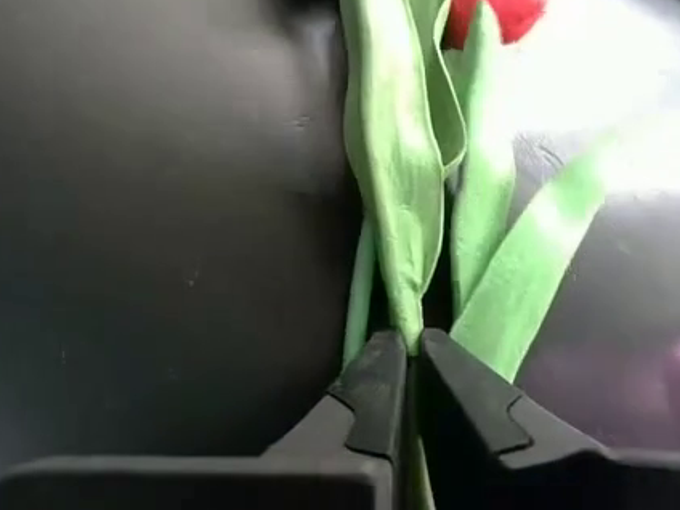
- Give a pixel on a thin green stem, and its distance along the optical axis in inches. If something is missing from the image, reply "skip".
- (x=406, y=300), 4.1 inches
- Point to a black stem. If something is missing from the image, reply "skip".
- skip
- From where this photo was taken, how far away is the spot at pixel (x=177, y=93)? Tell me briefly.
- The camera sees the spot at pixel (x=177, y=93) at a depth of 4.7 inches.
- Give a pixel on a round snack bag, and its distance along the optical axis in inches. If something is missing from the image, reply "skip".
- skip
